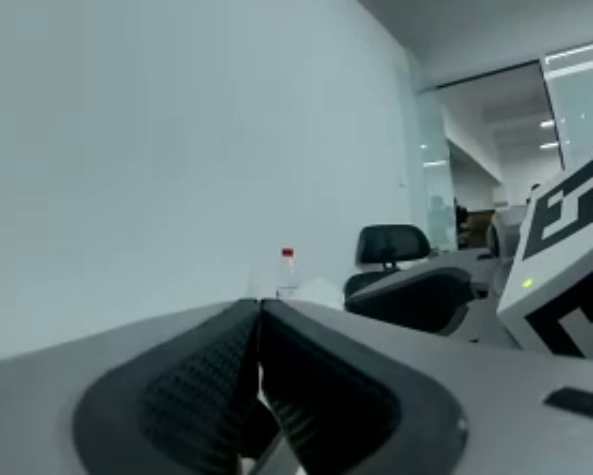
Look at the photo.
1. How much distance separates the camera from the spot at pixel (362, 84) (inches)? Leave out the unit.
59.6
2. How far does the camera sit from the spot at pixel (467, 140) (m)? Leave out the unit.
3.463
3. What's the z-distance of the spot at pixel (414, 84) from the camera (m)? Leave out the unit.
2.126
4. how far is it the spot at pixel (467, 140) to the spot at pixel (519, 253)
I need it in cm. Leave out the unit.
398.1
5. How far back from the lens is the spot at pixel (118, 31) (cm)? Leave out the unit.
57.9
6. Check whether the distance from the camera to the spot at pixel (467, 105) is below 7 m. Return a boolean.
True
